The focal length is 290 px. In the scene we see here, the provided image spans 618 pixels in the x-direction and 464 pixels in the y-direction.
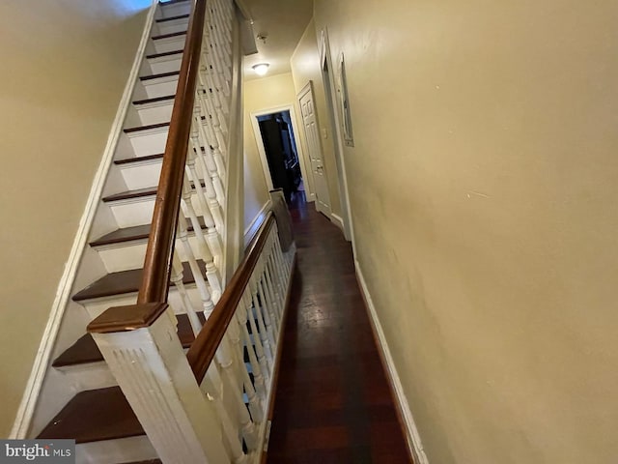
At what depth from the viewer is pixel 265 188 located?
19.7 ft

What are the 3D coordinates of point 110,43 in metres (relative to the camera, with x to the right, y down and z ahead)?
(-1.39, -1.32, 2.06)

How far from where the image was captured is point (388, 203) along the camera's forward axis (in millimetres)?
1130

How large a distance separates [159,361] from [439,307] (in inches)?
27.0

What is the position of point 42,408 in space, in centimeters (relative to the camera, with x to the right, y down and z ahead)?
(-107, 71, 118)

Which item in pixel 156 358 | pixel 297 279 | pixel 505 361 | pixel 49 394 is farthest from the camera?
pixel 297 279

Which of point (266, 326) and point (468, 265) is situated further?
point (266, 326)

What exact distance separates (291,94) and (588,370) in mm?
6068

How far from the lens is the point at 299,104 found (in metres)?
5.18

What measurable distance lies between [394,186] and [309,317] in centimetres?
172

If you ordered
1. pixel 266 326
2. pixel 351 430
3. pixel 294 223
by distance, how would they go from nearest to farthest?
pixel 351 430 < pixel 266 326 < pixel 294 223

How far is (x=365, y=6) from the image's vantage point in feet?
3.35

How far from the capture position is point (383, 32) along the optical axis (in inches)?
33.5

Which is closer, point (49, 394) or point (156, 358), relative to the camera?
point (156, 358)

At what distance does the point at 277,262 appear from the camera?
2572mm

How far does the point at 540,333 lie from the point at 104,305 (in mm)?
1702

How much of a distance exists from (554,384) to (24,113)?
206 cm

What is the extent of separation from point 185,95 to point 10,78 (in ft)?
2.87

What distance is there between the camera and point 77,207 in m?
1.58

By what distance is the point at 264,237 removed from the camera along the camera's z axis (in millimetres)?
2066

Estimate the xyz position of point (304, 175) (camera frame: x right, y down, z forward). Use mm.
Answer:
(-91, -1185, 6168)

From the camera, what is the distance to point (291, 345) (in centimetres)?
218

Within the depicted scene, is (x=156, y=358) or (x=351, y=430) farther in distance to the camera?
(x=351, y=430)
